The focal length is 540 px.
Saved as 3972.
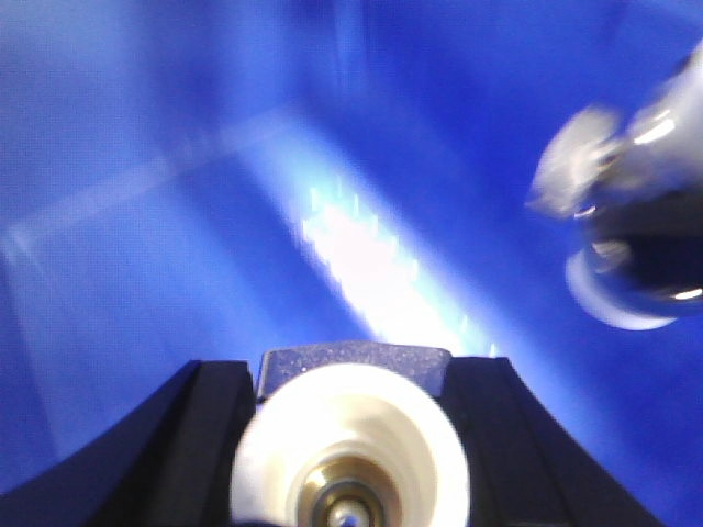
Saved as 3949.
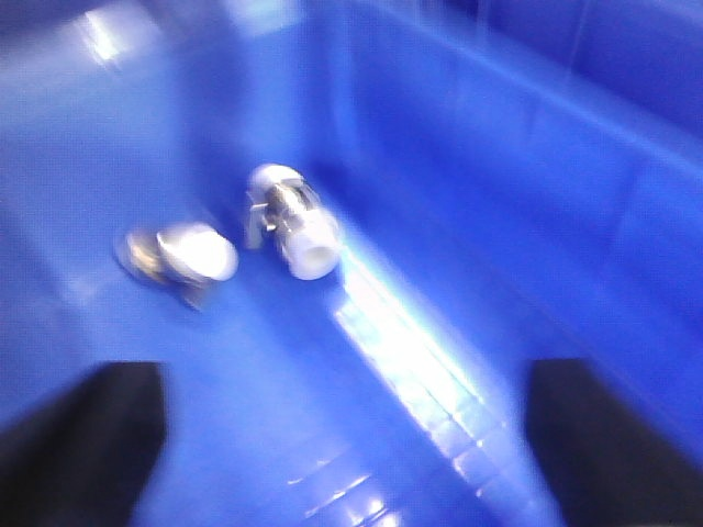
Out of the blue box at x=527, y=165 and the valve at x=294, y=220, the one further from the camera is the valve.
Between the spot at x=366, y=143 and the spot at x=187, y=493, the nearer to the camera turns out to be the spot at x=187, y=493.
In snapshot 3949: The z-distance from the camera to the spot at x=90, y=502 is 0.077 meters.
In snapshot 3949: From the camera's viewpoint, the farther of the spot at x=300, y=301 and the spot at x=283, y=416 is the spot at x=300, y=301.
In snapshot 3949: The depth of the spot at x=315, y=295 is 0.411 meters.
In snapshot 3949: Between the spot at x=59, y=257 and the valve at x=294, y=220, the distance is 0.177 meters.
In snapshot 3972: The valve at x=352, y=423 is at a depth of 0.095 meters.
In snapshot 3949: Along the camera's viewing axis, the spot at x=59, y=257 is 0.409 meters out.
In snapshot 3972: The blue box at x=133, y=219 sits 0.356 meters from the camera.
